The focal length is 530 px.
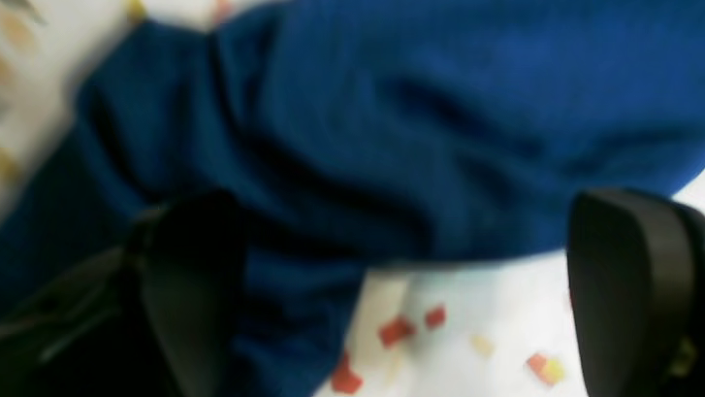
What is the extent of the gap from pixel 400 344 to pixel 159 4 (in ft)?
0.370

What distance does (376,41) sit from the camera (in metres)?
0.150

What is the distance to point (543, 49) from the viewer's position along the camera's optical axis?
0.152 m

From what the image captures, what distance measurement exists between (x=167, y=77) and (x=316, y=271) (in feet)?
0.214

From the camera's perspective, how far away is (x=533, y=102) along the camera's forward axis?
0.148 meters

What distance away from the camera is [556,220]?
14.4 cm

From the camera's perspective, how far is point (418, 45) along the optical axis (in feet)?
0.492

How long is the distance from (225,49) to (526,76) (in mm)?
83

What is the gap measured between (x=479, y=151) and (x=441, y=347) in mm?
56

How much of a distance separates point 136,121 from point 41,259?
4.4 centimetres

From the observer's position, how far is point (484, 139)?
5.78 inches

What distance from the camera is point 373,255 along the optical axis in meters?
0.144

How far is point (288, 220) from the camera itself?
5.62 inches

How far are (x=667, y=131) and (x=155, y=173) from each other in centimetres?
14.5

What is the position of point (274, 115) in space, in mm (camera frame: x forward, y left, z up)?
(143, 19, 21)

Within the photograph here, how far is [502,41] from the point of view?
15.2 cm

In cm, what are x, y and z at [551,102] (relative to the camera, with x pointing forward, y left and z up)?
(14.8, -5.7, 2.7)

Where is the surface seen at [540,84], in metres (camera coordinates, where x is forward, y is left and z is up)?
(0.149, -0.054, 0.032)
